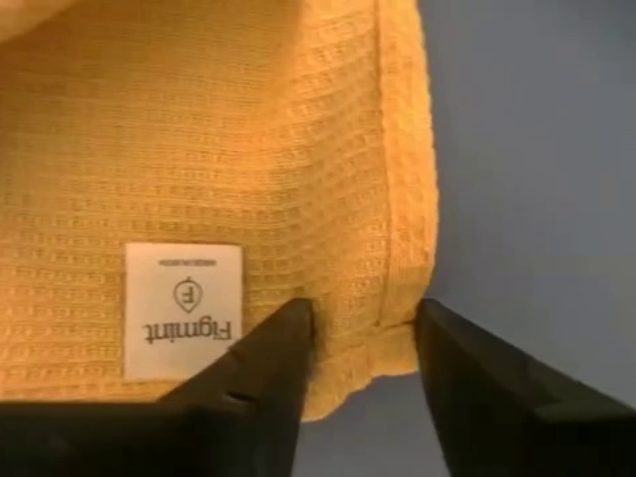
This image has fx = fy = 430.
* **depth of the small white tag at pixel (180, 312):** 96mm.
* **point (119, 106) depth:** 96mm.
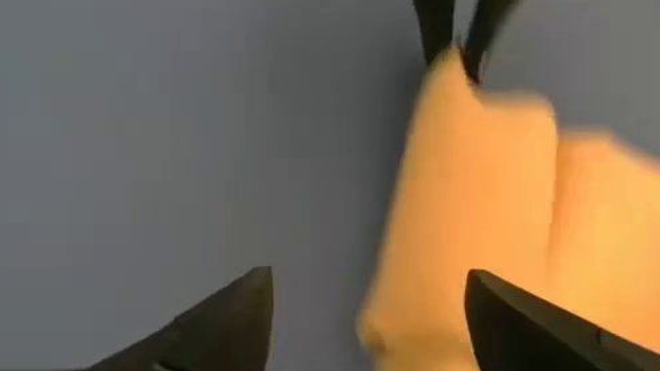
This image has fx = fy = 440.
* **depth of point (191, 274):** 188mm.
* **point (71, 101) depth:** 212mm.
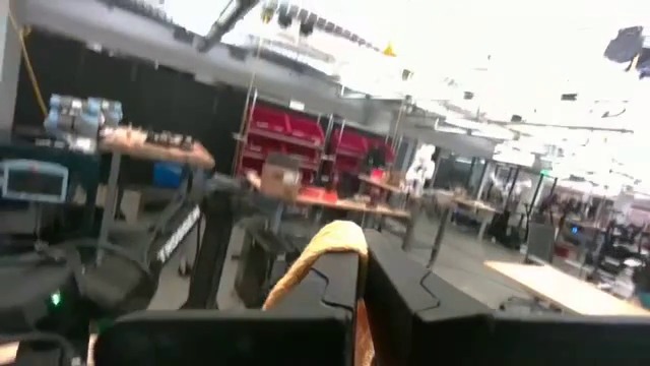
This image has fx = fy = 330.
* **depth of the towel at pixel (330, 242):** 90mm.
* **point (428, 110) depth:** 5309mm.
